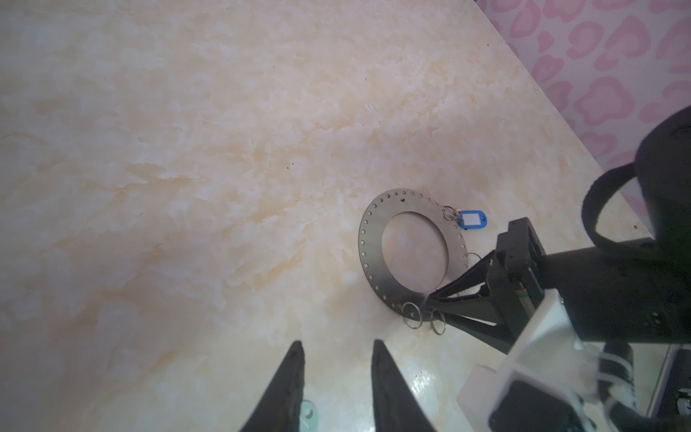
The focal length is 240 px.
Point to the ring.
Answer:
(374,232)

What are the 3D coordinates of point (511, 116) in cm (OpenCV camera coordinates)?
(32.4, -17.2, 45.0)

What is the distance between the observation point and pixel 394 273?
0.844 ft

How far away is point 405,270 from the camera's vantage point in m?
0.263

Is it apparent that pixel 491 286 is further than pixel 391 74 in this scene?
No

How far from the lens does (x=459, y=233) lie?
30.6cm

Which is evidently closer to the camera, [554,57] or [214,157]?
[214,157]

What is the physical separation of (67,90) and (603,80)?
0.849 m

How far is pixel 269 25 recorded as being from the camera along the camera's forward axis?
32.7cm

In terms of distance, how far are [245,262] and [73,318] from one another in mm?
114

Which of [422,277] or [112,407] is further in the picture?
[422,277]

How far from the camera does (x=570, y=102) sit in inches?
21.44

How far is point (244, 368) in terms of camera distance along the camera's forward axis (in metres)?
0.187

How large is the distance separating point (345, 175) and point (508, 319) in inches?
7.64

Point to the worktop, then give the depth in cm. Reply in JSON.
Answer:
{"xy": [186, 149], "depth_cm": 23.2}

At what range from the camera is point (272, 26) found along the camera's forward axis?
0.328m

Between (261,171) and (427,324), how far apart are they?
0.740 ft

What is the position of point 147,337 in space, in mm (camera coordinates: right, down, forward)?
(-138, 83, 175)

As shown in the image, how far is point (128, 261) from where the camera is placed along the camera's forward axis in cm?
18.7
